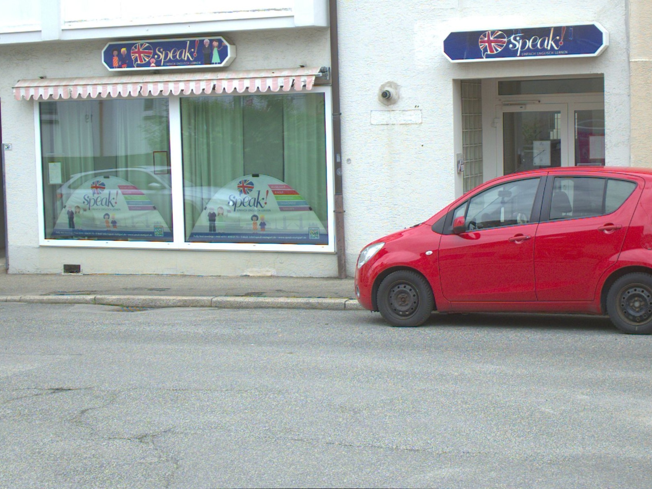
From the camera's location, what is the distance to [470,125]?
17579mm

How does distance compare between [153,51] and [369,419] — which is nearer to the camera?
[369,419]

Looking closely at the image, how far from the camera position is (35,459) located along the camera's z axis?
861 centimetres

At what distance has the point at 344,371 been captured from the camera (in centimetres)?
1140

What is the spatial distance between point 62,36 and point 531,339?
30.1ft

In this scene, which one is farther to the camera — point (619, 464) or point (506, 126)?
point (506, 126)

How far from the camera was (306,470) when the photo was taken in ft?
26.2

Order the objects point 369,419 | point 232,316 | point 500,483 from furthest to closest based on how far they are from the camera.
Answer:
point 232,316, point 369,419, point 500,483

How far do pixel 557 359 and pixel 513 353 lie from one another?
608mm

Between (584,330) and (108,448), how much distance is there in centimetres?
635

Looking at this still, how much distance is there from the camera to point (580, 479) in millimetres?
7617

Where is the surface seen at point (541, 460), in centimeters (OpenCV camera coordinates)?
(125, 124, 809)

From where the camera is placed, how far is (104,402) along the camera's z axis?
10.6m

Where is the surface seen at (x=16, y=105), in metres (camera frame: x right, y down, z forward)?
(-4.53, -2.03, 20.41)

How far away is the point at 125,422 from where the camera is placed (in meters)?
9.75

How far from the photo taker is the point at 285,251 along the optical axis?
61.3 ft

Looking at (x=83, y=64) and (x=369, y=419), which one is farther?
(x=83, y=64)

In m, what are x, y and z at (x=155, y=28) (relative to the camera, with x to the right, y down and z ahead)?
(-2.31, -2.90, 18.79)

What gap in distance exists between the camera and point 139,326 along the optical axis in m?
15.2

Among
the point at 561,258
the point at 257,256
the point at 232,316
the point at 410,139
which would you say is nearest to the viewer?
the point at 561,258

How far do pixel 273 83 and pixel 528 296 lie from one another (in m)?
6.04

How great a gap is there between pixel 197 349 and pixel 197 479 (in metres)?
5.14

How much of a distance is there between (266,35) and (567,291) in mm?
6894
